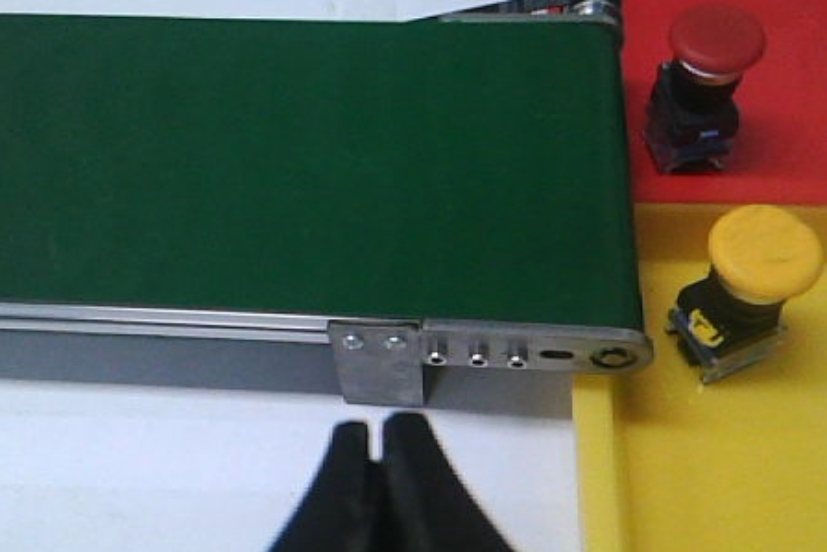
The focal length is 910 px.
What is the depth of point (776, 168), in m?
0.43
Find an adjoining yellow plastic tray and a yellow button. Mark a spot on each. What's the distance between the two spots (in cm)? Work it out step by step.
Adjoining yellow plastic tray: at (778, 510), depth ~ 34.4 cm
Yellow button: at (767, 253), depth ~ 31.8 cm
Gap in the image plane ~ 9.8 cm
Depth gap = 34.4 - 31.8 = 2.6 cm
Total distance = sqrt(gap in the image plane**2 + depth gap**2) = sqrt(9.8**2 + 2.6**2) = 10.1 cm
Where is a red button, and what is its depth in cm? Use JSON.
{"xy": [717, 39], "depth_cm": 37.5}
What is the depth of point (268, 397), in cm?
38.4
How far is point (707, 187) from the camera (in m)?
0.39
